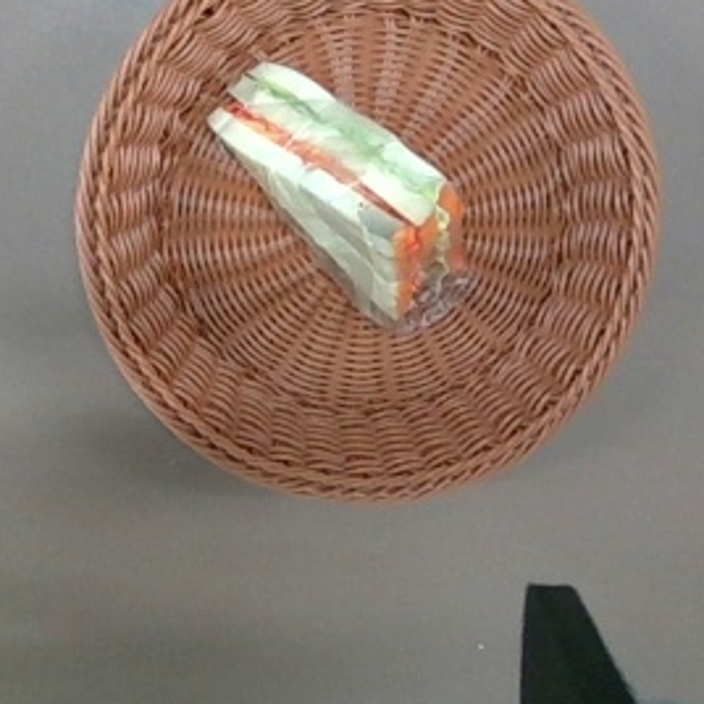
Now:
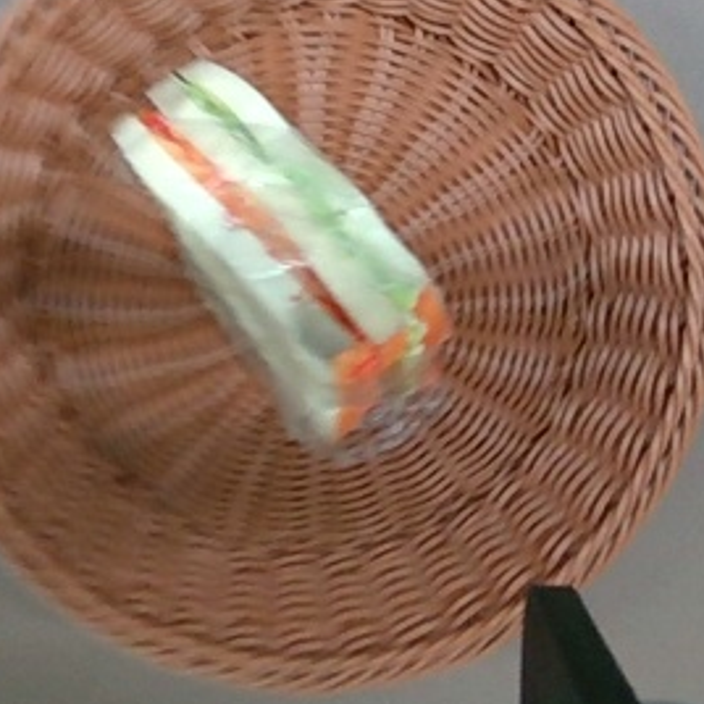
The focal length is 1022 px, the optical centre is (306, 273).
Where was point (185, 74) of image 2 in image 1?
[253, 73]
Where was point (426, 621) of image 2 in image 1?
[483, 437]
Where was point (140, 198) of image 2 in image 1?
[231, 166]
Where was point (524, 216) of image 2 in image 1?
[508, 138]
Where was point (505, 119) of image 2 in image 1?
[484, 71]
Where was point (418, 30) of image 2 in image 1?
[412, 17]
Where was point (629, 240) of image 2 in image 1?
[585, 143]
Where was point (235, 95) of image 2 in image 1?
[292, 82]
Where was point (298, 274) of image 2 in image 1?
[358, 190]
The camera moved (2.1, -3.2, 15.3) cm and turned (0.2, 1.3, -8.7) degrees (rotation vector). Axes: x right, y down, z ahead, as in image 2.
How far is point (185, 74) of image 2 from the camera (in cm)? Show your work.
Same point in image 1: (253, 73)
Lens distortion: small
Corrected for the turn = (253, 73) rotated by (-0.2, -1.3, 8.7) degrees = (260, 69)
Disparity in x = 260 - 185 = 75 px
Pixels from centre = 260 - 306 = -46 px
Depth = (focal length × move right - pixels from centre × move ahead) / disparity = (1022 × 2.1 - (-46) × 15.3) / 75 = (2146.2 - (-703.8)) / 75 = 2850 / 75 = 38.0 cm
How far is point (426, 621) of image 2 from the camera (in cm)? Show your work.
Same point in image 1: (483, 437)
Lens distortion: small
Corrected for the turn = (483, 437) rotated by (-0.2, -1.3, 8.7) degrees = (432, 463)
Disparity in y = 463 - 621 = -158 px
Pixels from centre = 463 - 273 = 190 px
Depth = (focal length × move down - pixels from centre × move ahead) / disparity = (1022 × (-3.2) - 190 × 15.3) / (-158) = (-3270.4 - 2907) / (-158) = -6177.4 / (-158) = 39.1 cm
